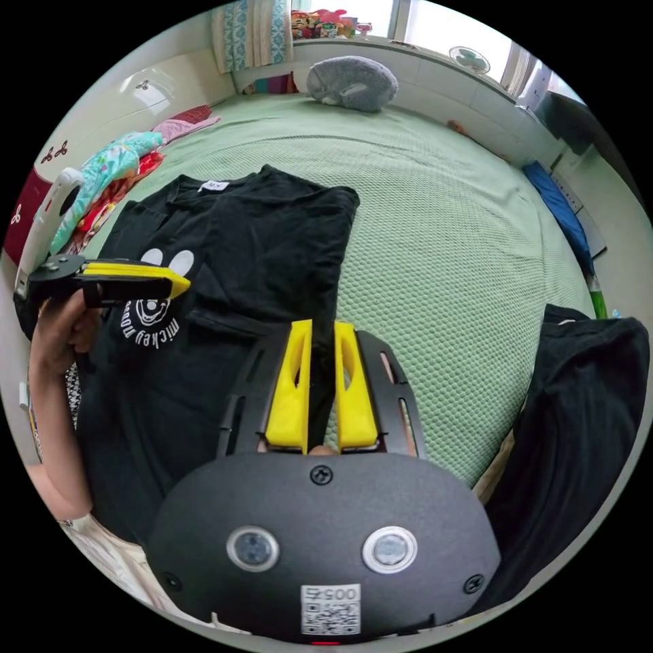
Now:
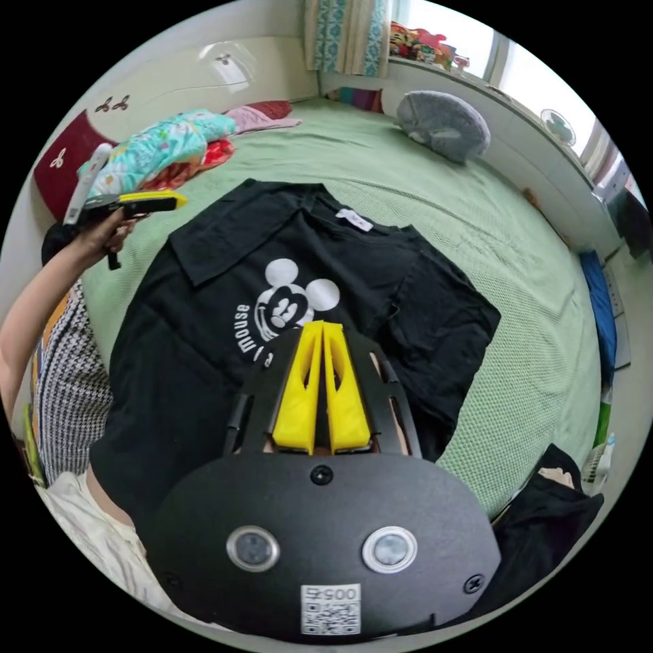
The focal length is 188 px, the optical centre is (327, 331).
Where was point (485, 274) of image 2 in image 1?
[399, 169]
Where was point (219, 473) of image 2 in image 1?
on the gripper
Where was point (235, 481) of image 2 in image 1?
on the gripper
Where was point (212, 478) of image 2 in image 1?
on the gripper
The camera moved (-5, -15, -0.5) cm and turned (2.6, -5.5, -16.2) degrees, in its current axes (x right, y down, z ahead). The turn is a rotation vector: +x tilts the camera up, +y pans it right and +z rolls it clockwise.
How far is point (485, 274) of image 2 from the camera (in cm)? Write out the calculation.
Same point in image 1: (399, 169)
Lens distortion: too large to triangulate
Depth by eye ≈ 28.7 cm
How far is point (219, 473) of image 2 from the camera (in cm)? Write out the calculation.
Same point in image 1: it moves with the camera, so can't triangulate
Depth by eye ≈ 4.2 cm
